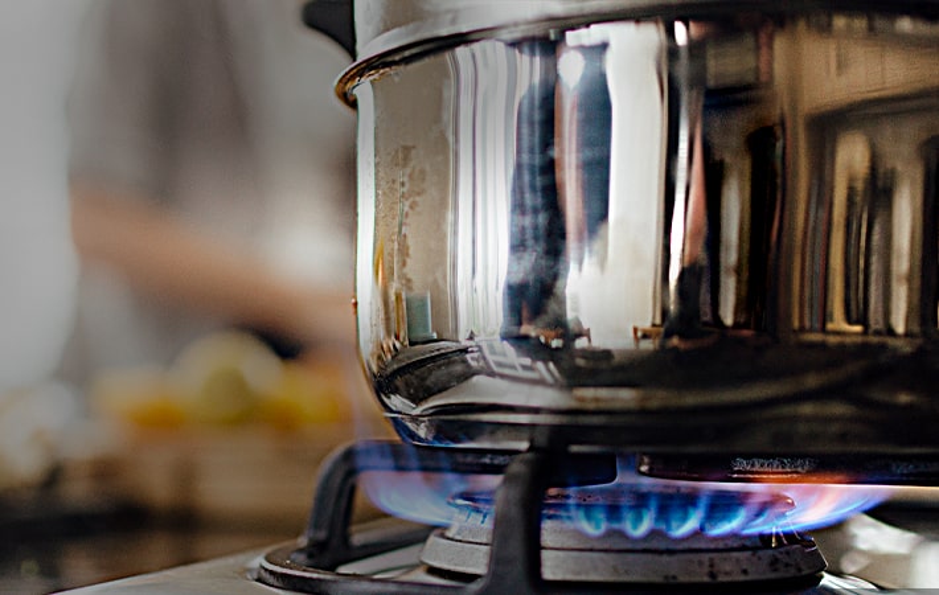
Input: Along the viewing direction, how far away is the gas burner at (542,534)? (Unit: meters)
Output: 0.367 meters
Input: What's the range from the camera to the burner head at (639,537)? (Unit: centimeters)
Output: 36.2 centimeters
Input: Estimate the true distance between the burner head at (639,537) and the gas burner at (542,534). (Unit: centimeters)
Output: 2.2 centimeters
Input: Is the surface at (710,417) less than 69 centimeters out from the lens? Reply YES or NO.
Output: YES
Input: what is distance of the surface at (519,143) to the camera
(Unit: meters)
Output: 0.356 meters
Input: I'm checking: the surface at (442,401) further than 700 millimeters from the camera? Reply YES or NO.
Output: NO
